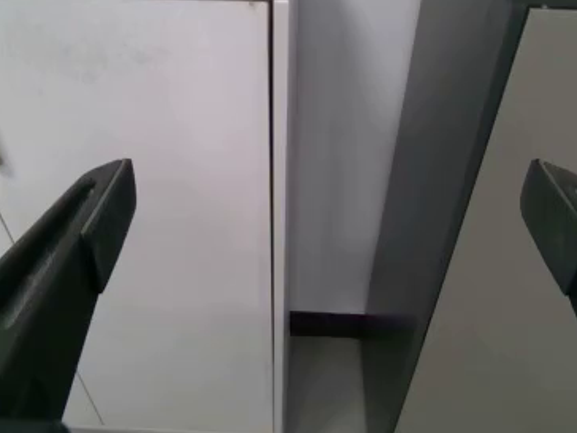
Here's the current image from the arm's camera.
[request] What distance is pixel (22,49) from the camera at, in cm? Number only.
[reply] 42.7
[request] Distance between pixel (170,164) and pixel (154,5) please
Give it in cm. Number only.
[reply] 15.9
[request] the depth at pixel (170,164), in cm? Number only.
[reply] 51.0
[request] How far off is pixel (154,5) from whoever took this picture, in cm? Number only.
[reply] 39.8
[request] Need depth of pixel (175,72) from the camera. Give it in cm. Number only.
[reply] 43.7
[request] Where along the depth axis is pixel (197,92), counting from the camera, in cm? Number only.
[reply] 45.0
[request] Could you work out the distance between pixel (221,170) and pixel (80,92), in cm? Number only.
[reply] 14.5
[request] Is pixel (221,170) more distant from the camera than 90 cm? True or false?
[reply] false
